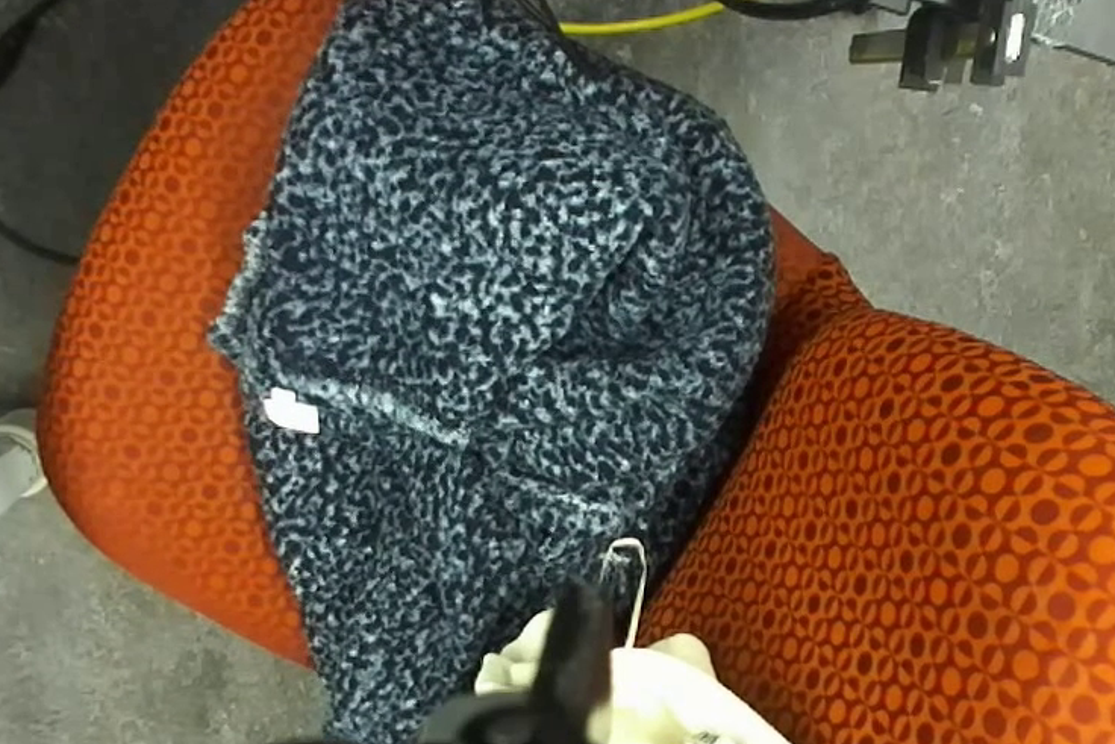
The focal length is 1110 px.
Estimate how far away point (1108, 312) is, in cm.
143.7
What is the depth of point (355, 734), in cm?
81.8
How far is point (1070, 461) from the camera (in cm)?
49.1
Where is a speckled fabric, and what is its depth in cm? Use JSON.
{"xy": [521, 249], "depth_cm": 67.4}
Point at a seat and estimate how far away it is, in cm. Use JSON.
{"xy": [143, 362], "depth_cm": 80.5}
